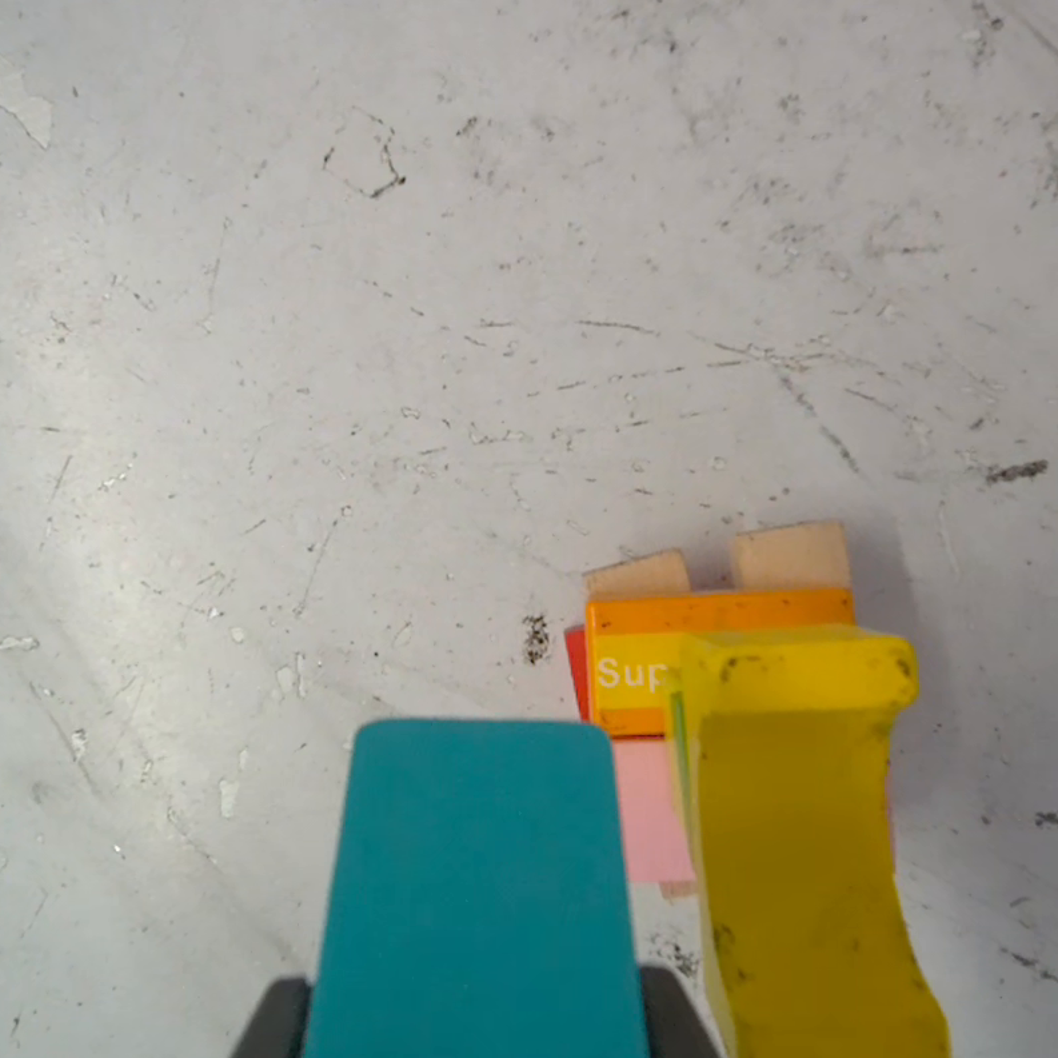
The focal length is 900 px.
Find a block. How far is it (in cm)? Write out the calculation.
Pixel: (478, 1055)
Endpoints: (310, 1021), (644, 1024)
Size in pixels = sqrt((644 - 310)^2 + (1024 - 1021)^2) = 334 px
True size: about 2.9 cm
Distance from the camera = focal length * true size / size in pixels = 900 * 2.9 / 334 = 7.8 cm
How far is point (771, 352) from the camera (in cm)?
24.3
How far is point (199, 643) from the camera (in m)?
0.259
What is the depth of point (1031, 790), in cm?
23.3
